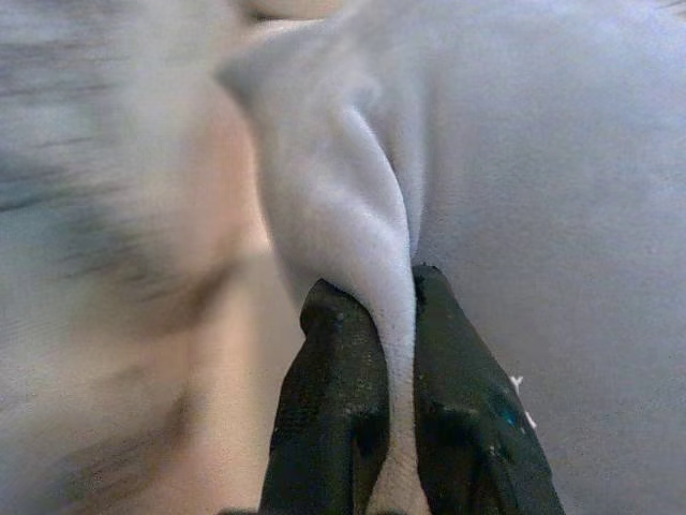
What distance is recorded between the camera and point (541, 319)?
91mm

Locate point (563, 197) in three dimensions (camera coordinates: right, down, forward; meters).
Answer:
(0.048, -0.014, 0.096)

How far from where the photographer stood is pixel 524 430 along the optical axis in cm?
5.9

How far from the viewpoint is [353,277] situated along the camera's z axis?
0.254 ft

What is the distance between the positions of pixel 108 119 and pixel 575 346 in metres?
0.233

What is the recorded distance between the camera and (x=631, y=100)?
0.100 metres

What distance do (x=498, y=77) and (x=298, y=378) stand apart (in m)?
0.085

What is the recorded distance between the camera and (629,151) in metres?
0.097

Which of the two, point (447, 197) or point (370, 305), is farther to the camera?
point (447, 197)

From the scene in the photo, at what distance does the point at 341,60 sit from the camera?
0.127m

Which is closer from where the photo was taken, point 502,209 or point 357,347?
point 357,347

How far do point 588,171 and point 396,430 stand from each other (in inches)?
2.83

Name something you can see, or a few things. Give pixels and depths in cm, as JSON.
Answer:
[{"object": "cloth", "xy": [353, 216], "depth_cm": 8.7}]

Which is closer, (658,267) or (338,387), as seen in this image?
(338,387)

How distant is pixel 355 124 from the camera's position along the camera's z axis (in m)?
0.101

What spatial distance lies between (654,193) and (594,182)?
0.041 feet

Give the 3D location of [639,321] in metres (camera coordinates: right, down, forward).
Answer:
(0.059, 0.012, 0.087)

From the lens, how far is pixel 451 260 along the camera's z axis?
9.8cm
